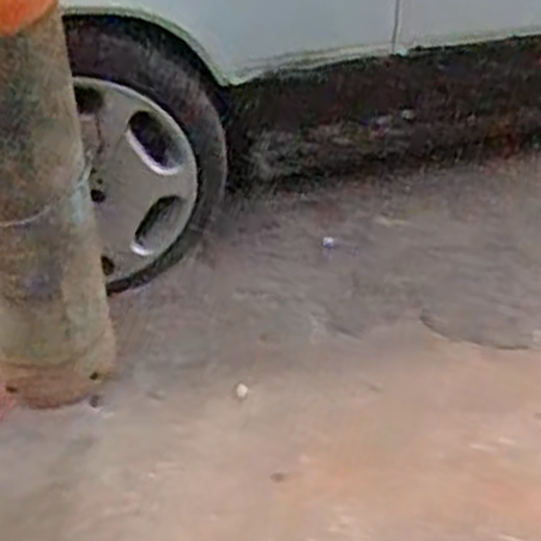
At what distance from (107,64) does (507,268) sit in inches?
37.96

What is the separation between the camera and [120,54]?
171.1 cm

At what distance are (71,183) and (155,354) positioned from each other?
16.03 inches

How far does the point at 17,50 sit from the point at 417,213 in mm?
1060

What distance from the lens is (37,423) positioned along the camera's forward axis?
1.855m

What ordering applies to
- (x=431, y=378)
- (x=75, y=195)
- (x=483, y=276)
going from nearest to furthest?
(x=75, y=195) → (x=431, y=378) → (x=483, y=276)

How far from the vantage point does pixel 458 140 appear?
2.153 meters

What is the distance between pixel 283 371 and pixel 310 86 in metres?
0.564

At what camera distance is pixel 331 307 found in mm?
2126

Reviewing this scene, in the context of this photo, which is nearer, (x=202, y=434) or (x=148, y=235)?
(x=202, y=434)

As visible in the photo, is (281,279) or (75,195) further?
(281,279)

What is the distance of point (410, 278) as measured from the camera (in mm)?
2083

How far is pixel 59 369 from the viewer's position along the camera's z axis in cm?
183.5

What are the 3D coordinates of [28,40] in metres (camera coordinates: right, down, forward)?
(-0.373, -0.355, 1.472)

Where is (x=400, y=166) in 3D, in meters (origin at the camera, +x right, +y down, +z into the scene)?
(0.287, -0.229, 2.130)

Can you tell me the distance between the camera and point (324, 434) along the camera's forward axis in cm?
179.6

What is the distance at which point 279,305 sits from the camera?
2.106 m

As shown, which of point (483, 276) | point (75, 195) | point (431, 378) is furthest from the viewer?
point (483, 276)

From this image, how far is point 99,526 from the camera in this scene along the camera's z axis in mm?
1698

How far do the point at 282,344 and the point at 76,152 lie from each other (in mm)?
560

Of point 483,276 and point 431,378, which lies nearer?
point 431,378

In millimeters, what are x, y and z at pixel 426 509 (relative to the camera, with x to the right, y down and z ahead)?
(274, 421, 1694)

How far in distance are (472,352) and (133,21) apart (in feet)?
3.052
